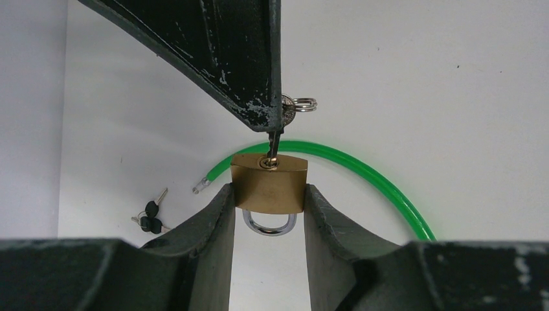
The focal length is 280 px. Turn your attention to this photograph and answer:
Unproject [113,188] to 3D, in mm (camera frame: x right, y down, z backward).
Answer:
(-259, 51, -439)

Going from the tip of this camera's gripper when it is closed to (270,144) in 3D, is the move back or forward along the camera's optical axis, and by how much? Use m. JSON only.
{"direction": "back", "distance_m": 0.023}

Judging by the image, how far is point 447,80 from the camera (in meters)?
0.223

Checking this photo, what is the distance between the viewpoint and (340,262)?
0.205ft

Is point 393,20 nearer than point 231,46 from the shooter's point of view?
No

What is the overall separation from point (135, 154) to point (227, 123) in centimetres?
17.5

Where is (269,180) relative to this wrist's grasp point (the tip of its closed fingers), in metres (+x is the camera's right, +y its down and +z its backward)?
(-0.001, -0.006, 0.019)

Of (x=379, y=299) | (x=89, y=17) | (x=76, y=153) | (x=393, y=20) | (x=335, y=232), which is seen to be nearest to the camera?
(x=379, y=299)

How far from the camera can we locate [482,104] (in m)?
0.213

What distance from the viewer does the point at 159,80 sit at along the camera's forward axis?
375mm

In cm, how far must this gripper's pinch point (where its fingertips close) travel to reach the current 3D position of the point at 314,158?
13.7

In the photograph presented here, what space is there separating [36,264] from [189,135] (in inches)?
13.24

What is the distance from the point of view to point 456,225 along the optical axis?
22.7 centimetres

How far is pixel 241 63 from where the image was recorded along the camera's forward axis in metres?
0.101

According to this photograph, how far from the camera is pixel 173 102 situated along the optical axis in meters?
0.366

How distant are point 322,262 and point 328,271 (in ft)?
0.035

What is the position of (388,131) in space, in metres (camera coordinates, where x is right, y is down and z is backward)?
(0.099, -0.022, -0.246)

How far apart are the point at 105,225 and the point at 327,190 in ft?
1.270

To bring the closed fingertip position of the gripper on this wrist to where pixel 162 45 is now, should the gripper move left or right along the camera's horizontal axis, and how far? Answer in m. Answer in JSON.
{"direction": "left", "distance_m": 0.036}

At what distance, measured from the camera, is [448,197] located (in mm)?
228

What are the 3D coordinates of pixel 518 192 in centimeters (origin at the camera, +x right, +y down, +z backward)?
(18.2, 2.7, -20.7)

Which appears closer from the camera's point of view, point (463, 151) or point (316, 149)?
point (463, 151)

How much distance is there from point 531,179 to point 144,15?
0.264 meters

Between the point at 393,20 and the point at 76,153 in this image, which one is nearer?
the point at 393,20

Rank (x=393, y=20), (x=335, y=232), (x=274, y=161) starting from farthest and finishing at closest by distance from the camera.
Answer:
(x=393, y=20), (x=274, y=161), (x=335, y=232)

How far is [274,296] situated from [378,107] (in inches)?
9.13

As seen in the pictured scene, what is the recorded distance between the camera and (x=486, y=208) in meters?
0.216
